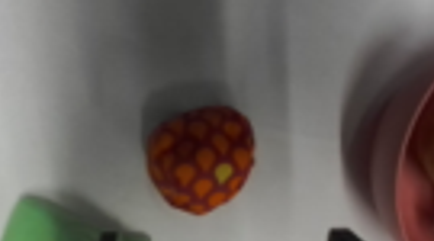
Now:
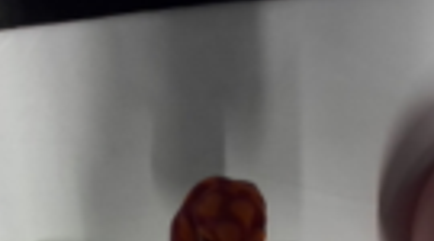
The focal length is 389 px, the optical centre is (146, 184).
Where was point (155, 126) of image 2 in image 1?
[131, 75]
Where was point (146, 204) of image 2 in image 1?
[125, 150]
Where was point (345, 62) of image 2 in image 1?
[306, 6]
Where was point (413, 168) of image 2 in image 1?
[371, 105]
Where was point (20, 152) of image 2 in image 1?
[2, 105]
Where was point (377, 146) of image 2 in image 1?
[338, 85]
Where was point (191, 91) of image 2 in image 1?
[163, 39]
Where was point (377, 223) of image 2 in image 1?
[340, 158]
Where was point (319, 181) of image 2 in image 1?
[286, 121]
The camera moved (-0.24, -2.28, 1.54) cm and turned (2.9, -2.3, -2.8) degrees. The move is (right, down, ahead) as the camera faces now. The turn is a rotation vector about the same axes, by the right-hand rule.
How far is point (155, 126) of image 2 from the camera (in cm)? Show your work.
Match in image 1: (131, 75)
Lens distortion: small
With the camera's turn undone = (131, 75) rotated by (-2.9, 2.3, 2.8) degrees = (152, 96)
Shift in y = 96 − 126 = -30 px
Pixels from centre = 96 − 184 = -88 px
Depth = (focal length × move down − pixels from centre × move ahead) / shift = (389 × (-2.28) − (-88) × 1.54) / (-30) = (-886.92 − (-135.52)) / (-30) = -751.4 / (-30) = 25.0 cm
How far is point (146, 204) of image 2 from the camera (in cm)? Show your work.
Match in image 1: (125, 150)
Lens distortion: small
With the camera's turn undone = (125, 150) rotated by (-2.9, 2.3, 2.8) degrees = (142, 169)
Shift in y = 169 − 204 = -35 px
Pixels from centre = 169 − 184 = -15 px
Depth = (focal length × move down − pixels from centre × move ahead) / shift = (389 × (-2.28) − (-15) × 1.54) / (-35) = (-886.92 − (-23.1)) / (-35) = -863.82 / (-35) = 24.7 cm
